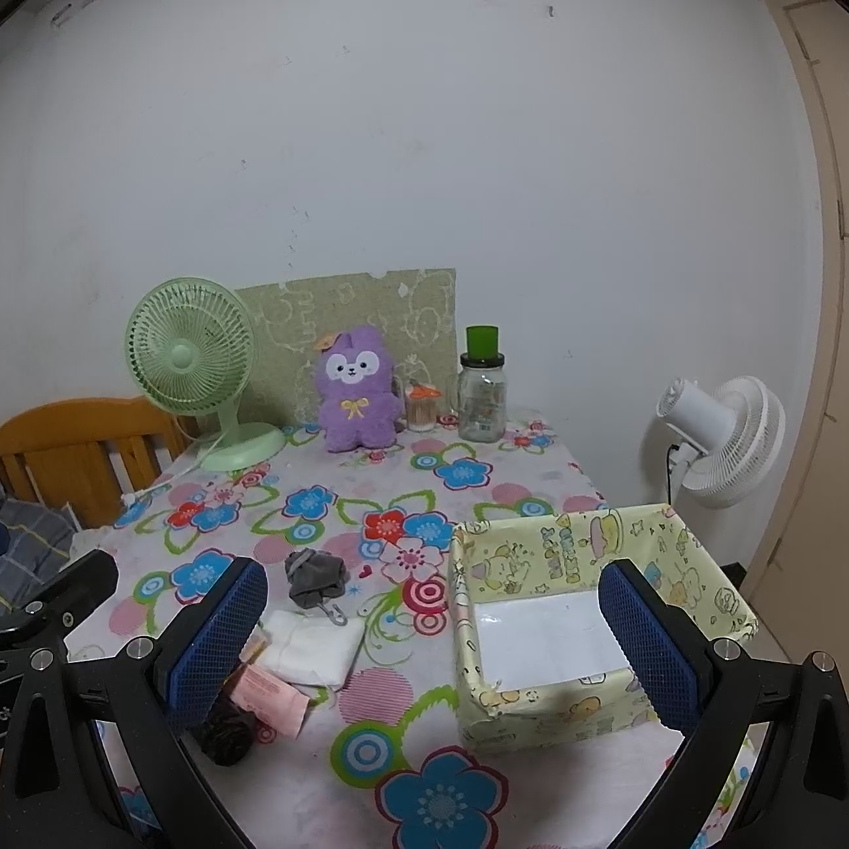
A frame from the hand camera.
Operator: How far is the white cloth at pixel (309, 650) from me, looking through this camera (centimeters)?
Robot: Maybe 28.1 cm.
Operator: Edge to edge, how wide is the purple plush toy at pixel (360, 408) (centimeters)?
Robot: My estimate is 12.4 cm.
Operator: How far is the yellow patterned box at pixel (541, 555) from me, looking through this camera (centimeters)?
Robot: Roughly 31.4 cm.
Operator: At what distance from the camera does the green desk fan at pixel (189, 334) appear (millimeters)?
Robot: Looks like 479 mm.
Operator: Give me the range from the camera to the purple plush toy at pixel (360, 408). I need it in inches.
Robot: Roughly 25.2 in from the viewpoint.
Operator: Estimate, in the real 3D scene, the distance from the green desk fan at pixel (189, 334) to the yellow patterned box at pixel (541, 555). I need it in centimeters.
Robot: Somewhere around 52.4 cm.
